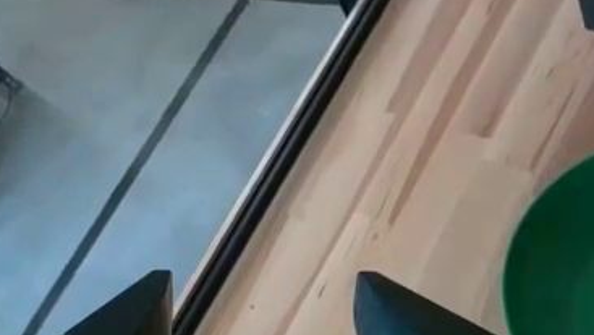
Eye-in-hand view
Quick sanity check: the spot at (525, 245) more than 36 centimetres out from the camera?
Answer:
yes
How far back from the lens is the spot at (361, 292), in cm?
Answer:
10.5 centimetres
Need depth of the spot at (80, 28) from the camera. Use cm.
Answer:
307.7 centimetres
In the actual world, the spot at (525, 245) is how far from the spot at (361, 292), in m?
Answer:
0.384 metres
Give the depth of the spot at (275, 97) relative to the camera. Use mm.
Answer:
2062 millimetres
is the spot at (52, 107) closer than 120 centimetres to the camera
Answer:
no
